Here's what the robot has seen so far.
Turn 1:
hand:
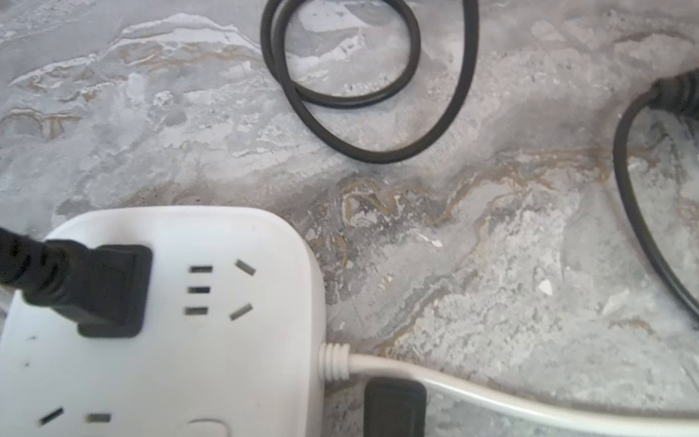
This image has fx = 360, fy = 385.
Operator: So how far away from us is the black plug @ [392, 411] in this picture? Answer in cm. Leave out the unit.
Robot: 9.4
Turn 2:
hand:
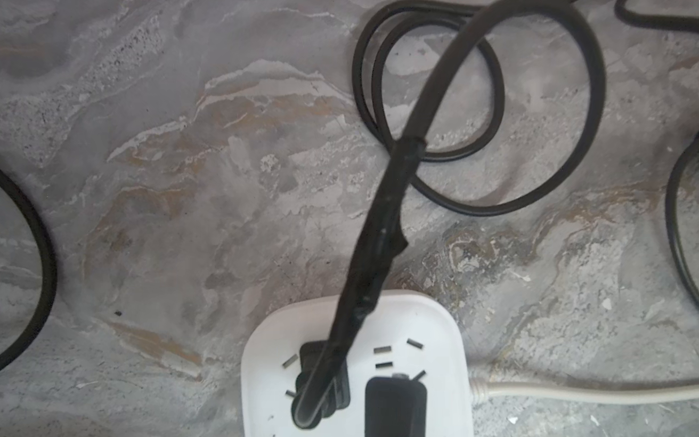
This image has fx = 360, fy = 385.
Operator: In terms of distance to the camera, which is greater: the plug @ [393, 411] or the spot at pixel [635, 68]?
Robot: spot at pixel [635, 68]
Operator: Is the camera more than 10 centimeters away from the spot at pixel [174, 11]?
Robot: Yes
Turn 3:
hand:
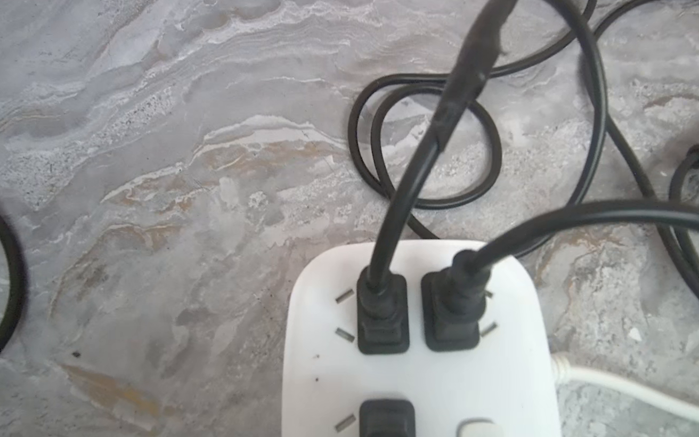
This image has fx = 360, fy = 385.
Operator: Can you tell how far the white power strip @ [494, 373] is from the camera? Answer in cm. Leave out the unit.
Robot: 11.6
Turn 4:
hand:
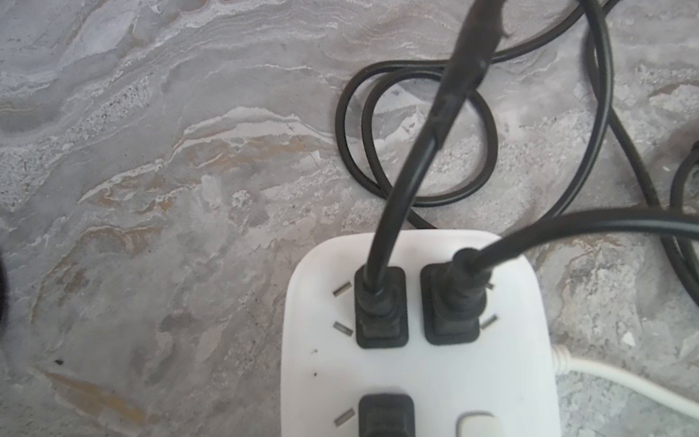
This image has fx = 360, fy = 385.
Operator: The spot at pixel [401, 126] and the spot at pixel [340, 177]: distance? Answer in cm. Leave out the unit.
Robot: 3.9
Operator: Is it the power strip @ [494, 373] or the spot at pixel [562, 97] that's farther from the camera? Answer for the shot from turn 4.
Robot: spot at pixel [562, 97]
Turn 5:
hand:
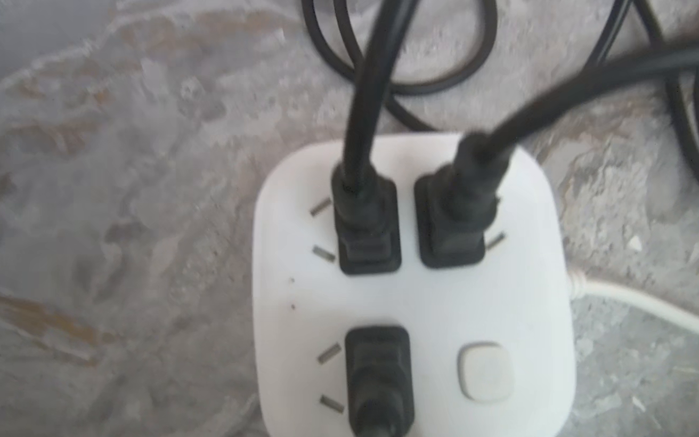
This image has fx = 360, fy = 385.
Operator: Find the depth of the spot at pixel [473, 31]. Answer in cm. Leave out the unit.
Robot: 15.2
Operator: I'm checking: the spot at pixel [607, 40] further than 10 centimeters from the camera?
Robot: Yes
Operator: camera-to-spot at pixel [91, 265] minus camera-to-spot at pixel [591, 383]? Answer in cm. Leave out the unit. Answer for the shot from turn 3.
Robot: 3.8
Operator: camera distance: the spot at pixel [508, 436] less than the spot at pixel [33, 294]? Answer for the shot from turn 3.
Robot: Yes
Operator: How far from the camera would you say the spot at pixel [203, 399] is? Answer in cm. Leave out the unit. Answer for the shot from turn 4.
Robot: 14.7
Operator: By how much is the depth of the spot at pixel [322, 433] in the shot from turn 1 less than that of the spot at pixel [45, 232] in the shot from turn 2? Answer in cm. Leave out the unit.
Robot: 6.3
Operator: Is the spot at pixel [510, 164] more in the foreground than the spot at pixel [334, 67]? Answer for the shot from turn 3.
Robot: Yes
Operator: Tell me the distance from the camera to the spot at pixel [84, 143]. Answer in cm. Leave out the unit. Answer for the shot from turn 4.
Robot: 19.1
